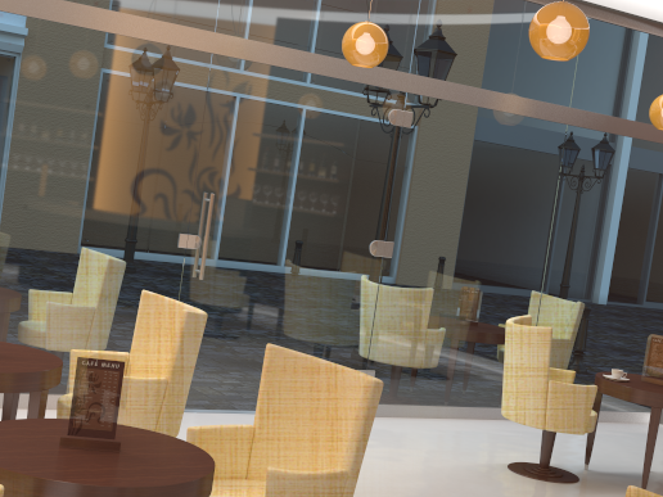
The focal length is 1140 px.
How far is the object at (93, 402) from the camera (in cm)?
395.8
